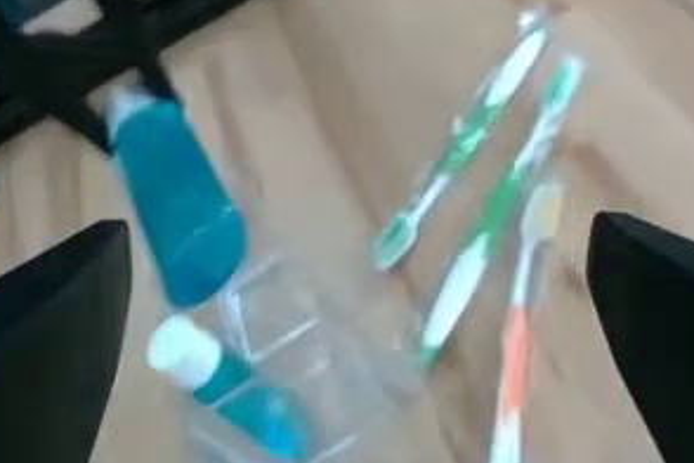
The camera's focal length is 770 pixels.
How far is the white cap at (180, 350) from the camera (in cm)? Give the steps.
Real size ≈ 3.0 cm
Endpoints: (154, 331), (213, 374)
Apparent size = √((213 − 154)² + (374 − 331)²) = 73 px
Distance = focal length × real size ÷ apparent size = 770 × 3.0 ÷ 73 = 31.6 cm
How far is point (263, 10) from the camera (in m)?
0.620
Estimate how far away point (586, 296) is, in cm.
34.5
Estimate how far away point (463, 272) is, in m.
0.372
